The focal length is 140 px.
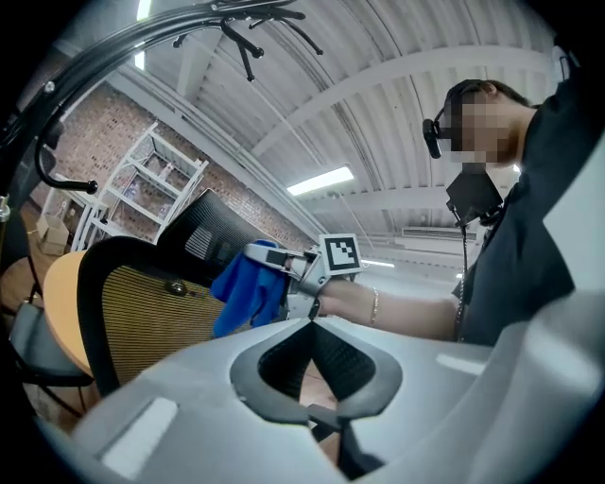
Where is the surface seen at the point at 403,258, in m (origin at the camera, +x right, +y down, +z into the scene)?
(2.897, 0.426, 3.815)

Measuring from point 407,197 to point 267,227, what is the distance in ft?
9.076

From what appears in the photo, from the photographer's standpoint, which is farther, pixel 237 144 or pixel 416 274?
pixel 416 274

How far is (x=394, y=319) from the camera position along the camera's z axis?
197 millimetres

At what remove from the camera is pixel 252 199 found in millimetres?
2811

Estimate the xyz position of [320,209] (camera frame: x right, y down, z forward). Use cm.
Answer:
(31.4, -78.3, 311.6)

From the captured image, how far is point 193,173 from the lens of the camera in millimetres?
1734

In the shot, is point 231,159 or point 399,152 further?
point 231,159

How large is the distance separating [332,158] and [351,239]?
2302 millimetres

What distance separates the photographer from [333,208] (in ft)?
9.473

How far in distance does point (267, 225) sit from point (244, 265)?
118.84 inches

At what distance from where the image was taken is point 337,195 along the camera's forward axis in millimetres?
2180

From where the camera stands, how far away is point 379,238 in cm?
320.8

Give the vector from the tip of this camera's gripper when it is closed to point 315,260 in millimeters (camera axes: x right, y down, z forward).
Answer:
(4, -30, 100)

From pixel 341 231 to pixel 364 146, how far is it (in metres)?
2.424

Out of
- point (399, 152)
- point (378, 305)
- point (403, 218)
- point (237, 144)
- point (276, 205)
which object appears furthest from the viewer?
point (276, 205)

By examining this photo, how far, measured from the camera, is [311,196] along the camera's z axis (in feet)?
10.515

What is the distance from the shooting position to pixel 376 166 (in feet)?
6.115

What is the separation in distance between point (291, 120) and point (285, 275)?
202.9cm

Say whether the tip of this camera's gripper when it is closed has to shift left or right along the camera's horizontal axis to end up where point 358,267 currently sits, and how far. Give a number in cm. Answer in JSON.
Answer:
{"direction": "right", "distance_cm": 7.3}

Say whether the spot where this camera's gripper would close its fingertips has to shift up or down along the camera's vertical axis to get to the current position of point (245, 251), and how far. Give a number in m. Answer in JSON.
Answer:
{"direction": "up", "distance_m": 0.041}

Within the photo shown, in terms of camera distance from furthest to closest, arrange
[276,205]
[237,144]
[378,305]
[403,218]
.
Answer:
1. [276,205]
2. [403,218]
3. [237,144]
4. [378,305]

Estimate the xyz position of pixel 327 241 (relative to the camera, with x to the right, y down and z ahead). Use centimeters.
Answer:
(3.2, -0.4, 21.9)

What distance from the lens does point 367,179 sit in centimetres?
216.3

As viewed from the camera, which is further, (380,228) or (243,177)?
(380,228)

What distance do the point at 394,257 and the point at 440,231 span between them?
1985 mm

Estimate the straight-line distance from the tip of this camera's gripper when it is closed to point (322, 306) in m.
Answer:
0.118
